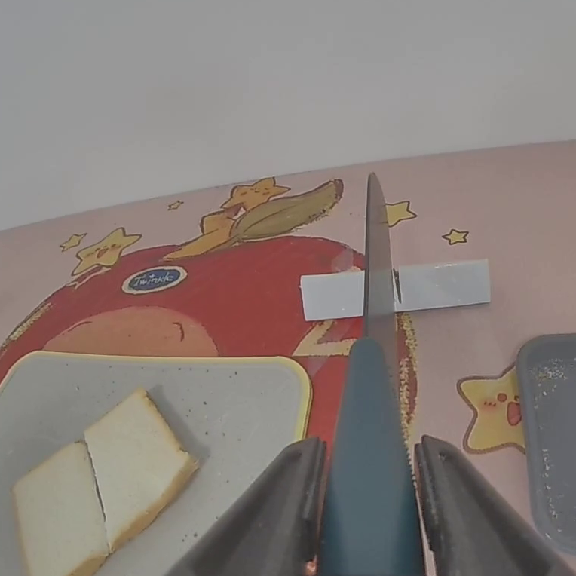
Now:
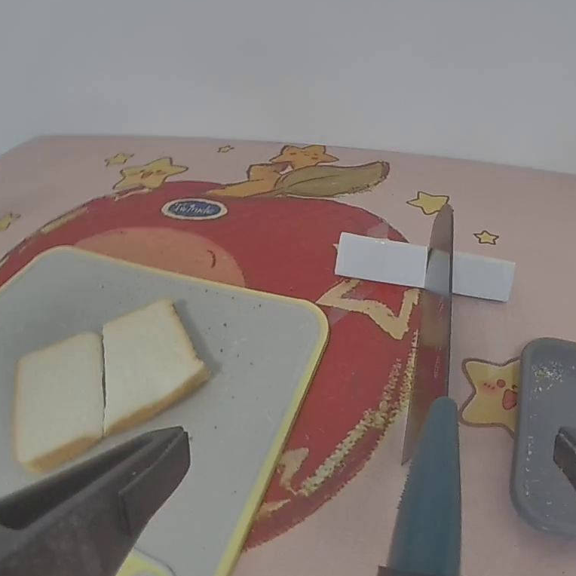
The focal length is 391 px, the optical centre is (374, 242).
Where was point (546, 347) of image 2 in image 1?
[542, 345]
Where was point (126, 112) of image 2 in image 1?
[70, 191]
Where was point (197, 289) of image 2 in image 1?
[171, 369]
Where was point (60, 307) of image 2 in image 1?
[43, 419]
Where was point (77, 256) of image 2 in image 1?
[49, 359]
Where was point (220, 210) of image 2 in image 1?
[180, 275]
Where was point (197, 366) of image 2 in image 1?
[184, 458]
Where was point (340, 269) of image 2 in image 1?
[309, 314]
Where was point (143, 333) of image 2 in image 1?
[125, 432]
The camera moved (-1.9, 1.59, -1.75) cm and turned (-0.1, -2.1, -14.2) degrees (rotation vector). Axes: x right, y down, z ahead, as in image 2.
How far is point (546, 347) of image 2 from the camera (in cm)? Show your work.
Match in image 1: (542, 345)
Lens distortion: too large to triangulate
Depth ≈ 21.0 cm
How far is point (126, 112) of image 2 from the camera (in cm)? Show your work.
Match in image 1: (70, 191)
Lens distortion: too large to triangulate
Depth ≈ 49.2 cm
